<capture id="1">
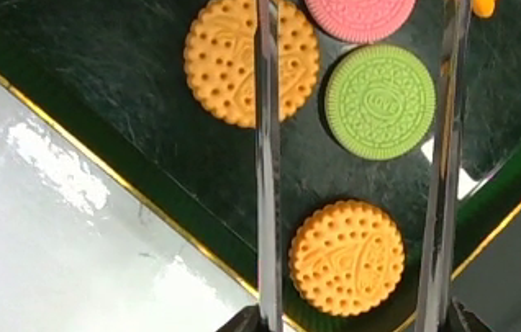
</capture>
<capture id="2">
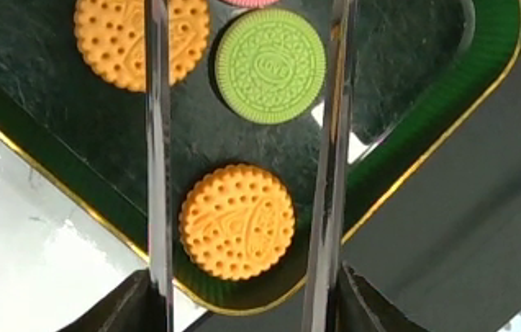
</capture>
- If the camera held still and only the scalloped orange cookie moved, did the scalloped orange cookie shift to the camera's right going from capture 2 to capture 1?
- Yes
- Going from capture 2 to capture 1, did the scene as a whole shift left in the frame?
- No
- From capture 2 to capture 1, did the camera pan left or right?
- Left
